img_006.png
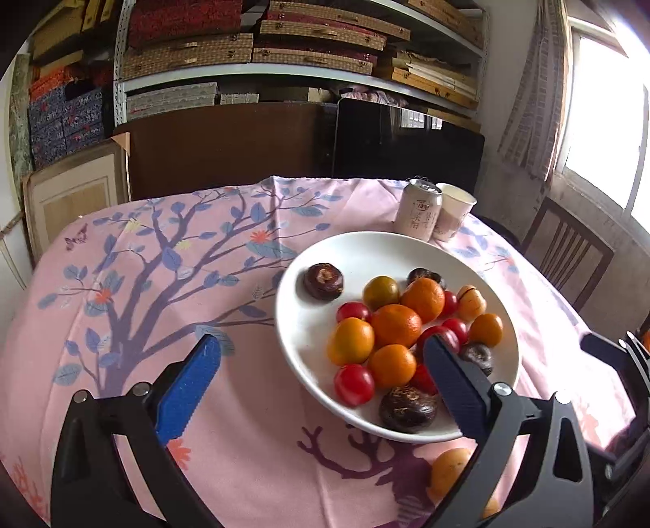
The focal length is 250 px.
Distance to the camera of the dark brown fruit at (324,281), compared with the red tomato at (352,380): farther.
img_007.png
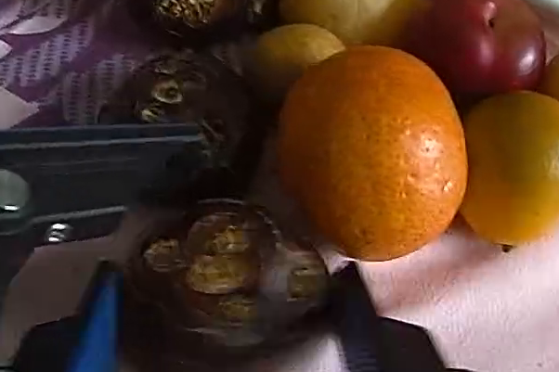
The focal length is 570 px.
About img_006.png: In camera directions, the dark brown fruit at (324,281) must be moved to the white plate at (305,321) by 16 mm left, 35 mm down and 24 mm back.
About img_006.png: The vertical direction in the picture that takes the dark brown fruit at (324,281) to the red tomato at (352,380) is down.
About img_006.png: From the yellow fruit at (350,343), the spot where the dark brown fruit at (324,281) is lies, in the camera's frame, 19 mm left, 43 mm up and 64 mm forward.
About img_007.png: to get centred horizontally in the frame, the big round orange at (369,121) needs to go left.
